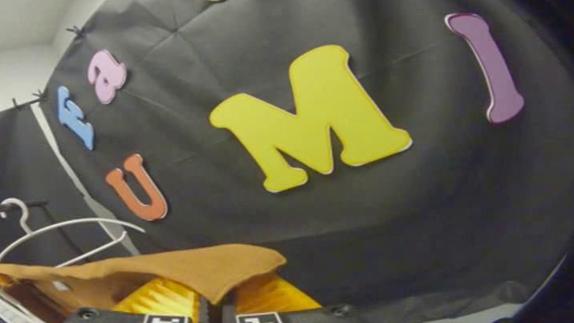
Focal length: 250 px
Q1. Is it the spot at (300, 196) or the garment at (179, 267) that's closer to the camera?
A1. The nearer one is the garment at (179, 267).

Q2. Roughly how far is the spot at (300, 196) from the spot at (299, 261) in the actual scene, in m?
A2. About 0.279 m.

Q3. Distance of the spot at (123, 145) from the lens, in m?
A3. Its depth is about 0.682 m.

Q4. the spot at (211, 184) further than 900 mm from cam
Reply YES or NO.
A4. NO

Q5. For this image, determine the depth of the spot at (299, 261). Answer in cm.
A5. Approximately 72.5 cm.

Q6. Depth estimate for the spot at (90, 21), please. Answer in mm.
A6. Maybe 458 mm.

